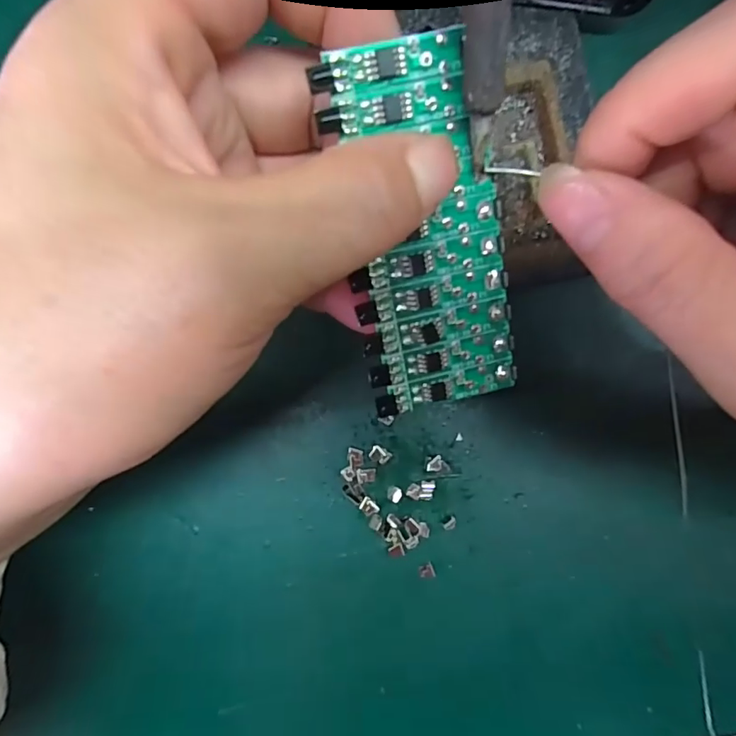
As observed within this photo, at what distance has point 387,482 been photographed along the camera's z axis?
0.192 meters

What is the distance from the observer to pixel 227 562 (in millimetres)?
188

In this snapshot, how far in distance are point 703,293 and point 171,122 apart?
4.01 inches

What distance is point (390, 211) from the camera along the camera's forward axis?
8.8cm

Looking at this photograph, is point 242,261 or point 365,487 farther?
point 365,487

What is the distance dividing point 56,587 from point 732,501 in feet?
0.850

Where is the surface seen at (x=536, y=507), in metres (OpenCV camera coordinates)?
(0.066, 0.055, 0.196)

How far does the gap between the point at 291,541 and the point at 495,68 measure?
6.43 inches

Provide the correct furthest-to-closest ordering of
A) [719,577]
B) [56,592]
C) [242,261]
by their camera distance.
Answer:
[719,577], [56,592], [242,261]

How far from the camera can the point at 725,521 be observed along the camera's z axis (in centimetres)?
20.2

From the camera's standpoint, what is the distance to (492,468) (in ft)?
0.642

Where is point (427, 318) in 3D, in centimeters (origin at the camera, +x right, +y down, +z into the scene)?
(1.4, -1.2, 12.0)

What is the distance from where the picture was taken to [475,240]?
0.379ft

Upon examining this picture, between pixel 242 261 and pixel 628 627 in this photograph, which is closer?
pixel 242 261

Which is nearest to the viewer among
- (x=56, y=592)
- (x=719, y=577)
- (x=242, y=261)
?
(x=242, y=261)

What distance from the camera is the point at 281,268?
80mm

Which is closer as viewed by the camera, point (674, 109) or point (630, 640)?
point (674, 109)

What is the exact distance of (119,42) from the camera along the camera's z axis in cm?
8.1

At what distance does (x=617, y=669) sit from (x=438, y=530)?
0.089 m

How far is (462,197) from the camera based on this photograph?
0.112m

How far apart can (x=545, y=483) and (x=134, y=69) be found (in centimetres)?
18.4

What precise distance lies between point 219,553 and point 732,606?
0.205 metres

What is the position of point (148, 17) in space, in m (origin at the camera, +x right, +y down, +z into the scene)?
(-0.036, -0.058, 0.083)
